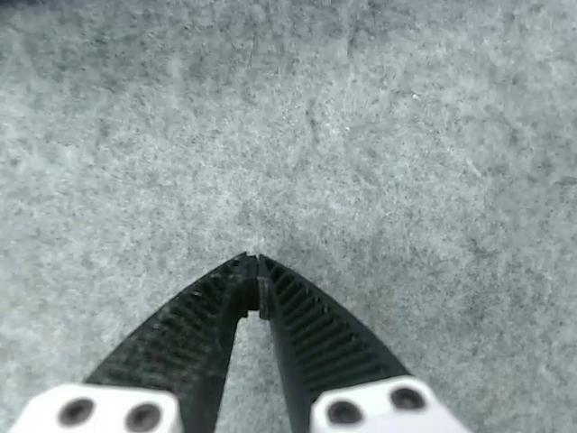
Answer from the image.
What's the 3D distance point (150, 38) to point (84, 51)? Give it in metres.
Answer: 0.024 m
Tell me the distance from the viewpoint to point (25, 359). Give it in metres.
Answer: 0.136 m
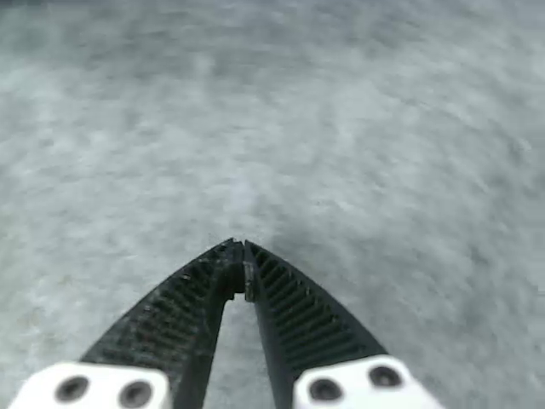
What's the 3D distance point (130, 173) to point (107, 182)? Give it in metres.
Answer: 0.009 m
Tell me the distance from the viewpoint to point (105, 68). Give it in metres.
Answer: 0.147 m
